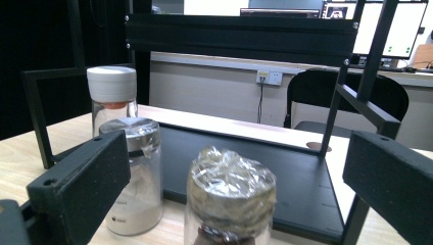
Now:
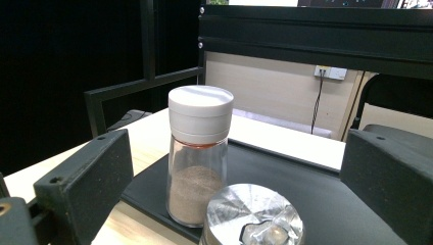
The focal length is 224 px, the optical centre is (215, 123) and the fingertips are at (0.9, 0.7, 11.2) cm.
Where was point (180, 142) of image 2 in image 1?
[97, 103]
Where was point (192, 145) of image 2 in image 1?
[107, 103]
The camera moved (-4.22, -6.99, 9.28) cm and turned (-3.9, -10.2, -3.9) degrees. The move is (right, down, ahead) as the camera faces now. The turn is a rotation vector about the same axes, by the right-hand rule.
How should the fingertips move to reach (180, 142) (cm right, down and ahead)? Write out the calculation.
In image 1: (97, 103)
Lens distortion: small
Without the rotation = (97, 103) rotated by (3.9, 10.2, 3.9) degrees = (145, 83)
Parallax in y = 83 - 142 = -59 px
Pixels from centre = 83 - 123 = -40 px
Depth = (focal length * move down - pixels from centre * move ahead) / parallax = (224 * (-6.99) - (-40) * 9.28) / (-59) = (-1565.76 - (-371.2)) / (-59) = -1194.56 / (-59) = 20.2 cm
Right of the camera = (x - centre x) * depth / focal length = (180 - 215) * 20.2 / 224 = -3.2 cm
Down from the camera = (y - centre y) * depth / focal length = (142 - 123) * 20.2 / 224 = 1.7 cm
Offset = (right, down, depth) - fingertips = (-3.2, 1.7, 20.2) - (0.9, 0.7, 11.2) = (-4.1, 1.0, 9.0) cm
Is that point where the fingertips would close? no
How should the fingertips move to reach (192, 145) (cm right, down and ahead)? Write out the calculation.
In image 1: (107, 103)
Lens distortion: small
Without the rotation = (107, 103) rotated by (3.9, 10.2, 3.9) degrees = (154, 84)
Parallax in y = 84 - 145 = -61 px
Pixels from centre = 84 - 123 = -39 px
Depth = (focal length * move down - pixels from centre * move ahead) / parallax = (224 * (-6.99) - (-39) * 9.28) / (-61) = (-1565.76 - (-361.92)) / (-61) = -1203.84 / (-61) = 19.7 cm
Right of the camera = (x - centre x) * depth / focal length = (192 - 215) * 19.7 / 224 = -2.0 cm
Down from the camera = (y - centre y) * depth / focal length = (145 - 123) * 19.7 / 224 = 1.9 cm
Offset = (right, down, depth) - fingertips = (-2.0, 1.9, 19.7) - (0.9, 0.7, 11.2) = (-2.9, 1.2, 8.5) cm
Is that point where the fingertips would close? no
